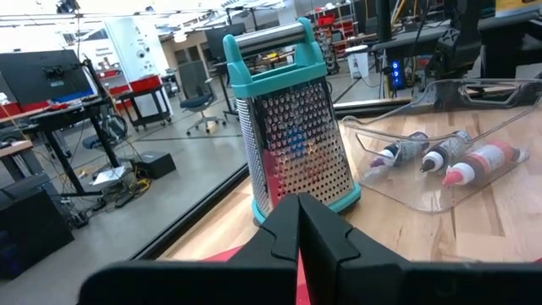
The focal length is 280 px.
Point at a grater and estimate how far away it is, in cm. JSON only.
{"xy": [294, 147], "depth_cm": 33.1}
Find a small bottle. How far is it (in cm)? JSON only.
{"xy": [483, 161], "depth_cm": 39.0}
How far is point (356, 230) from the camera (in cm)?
7.4
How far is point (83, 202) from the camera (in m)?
2.794
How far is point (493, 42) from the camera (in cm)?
84.2
